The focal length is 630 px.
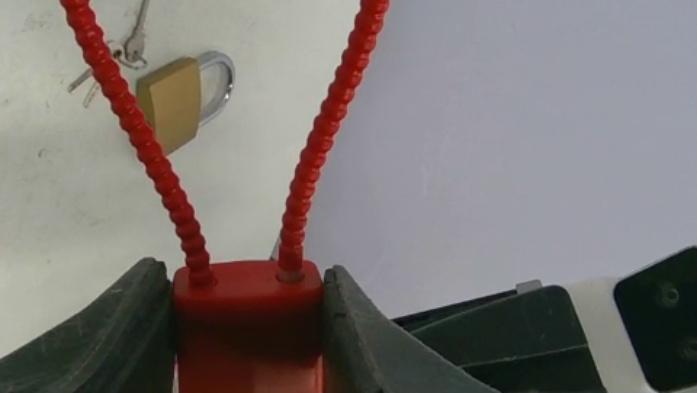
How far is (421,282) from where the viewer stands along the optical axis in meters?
0.771

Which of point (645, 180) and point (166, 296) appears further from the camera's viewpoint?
point (645, 180)

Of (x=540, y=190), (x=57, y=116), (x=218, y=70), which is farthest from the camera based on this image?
(x=540, y=190)

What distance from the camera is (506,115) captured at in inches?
28.31

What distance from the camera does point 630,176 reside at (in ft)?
2.248

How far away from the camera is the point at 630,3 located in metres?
0.670

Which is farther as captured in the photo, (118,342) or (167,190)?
(167,190)

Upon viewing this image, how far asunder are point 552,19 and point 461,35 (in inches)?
3.71

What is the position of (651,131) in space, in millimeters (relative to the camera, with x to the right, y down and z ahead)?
(302, -66, 676)

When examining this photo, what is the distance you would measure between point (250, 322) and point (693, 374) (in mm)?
165

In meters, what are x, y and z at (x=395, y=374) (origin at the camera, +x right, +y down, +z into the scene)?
(0.006, 0.023, 0.082)

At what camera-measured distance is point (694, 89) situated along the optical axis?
2.166ft

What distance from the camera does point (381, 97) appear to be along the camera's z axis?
2.503ft

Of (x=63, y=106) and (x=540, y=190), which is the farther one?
(x=540, y=190)

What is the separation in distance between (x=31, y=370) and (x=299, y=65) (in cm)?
55.4

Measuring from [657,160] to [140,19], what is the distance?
53.4cm

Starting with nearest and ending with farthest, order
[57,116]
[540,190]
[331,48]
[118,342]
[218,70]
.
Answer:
[118,342] < [57,116] < [218,70] < [331,48] < [540,190]

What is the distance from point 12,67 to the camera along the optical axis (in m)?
0.312

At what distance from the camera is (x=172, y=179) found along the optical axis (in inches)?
5.00

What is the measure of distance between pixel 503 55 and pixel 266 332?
63.7cm

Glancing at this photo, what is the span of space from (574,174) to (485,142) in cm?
9.8

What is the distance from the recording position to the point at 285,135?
0.653 meters

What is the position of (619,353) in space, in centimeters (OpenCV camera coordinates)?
(9.4, 5.5, 23.2)
